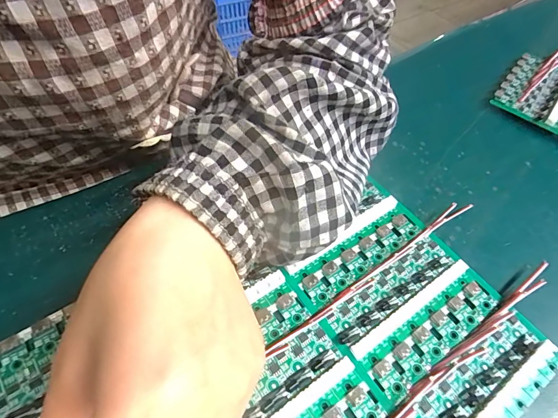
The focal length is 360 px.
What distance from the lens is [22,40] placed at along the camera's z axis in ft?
0.567

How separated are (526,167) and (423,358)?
0.642 ft

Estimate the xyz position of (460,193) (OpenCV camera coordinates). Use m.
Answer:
(0.140, -0.011, 0.275)

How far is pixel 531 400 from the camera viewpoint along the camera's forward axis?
0.615ft

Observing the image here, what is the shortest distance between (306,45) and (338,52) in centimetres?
2.1

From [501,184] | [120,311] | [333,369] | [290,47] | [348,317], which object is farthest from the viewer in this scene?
[501,184]

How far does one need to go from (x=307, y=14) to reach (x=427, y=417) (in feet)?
0.802

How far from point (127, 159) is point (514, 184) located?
30.9 cm

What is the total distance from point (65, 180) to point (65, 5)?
15.8 centimetres

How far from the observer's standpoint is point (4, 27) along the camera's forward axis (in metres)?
0.168

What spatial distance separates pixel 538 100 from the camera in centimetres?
33.0

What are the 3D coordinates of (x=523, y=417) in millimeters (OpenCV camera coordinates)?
(129, 110, 184)

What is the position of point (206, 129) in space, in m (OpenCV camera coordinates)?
(-0.036, -0.039, 0.184)

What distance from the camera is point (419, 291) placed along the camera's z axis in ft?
0.720

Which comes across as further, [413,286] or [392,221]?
[392,221]

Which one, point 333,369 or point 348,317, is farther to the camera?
point 348,317

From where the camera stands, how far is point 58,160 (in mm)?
247

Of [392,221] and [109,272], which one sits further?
[392,221]

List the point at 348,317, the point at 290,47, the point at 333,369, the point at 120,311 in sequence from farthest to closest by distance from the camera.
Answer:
the point at 290,47
the point at 348,317
the point at 333,369
the point at 120,311

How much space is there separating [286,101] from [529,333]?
0.197 m

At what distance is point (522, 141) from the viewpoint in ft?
1.010

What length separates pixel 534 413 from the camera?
0.185 metres

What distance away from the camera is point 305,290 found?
22.2cm
